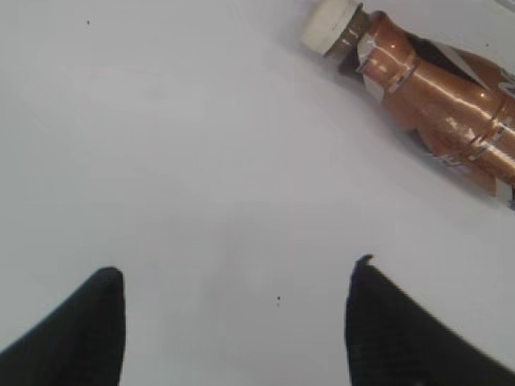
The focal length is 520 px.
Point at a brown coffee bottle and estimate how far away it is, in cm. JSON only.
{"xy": [447, 110], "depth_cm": 25.8}
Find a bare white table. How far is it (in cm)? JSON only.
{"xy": [99, 142], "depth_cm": 29.1}
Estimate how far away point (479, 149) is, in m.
0.261
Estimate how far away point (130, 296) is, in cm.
29.6
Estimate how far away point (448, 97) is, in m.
0.256
